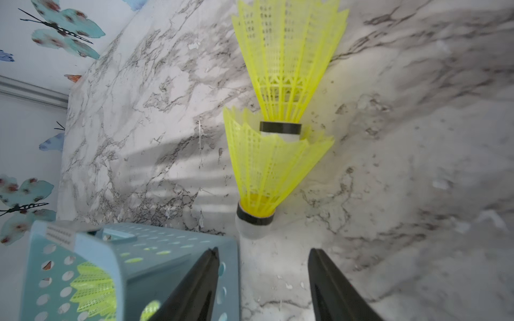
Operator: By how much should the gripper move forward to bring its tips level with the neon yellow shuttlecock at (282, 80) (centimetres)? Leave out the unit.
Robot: 4.3
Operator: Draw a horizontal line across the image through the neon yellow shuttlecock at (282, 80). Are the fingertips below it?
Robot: yes
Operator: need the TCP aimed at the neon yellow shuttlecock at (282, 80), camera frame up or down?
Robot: up
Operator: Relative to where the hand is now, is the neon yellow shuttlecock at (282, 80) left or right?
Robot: right
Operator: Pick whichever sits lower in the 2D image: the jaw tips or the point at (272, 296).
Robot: the point at (272, 296)
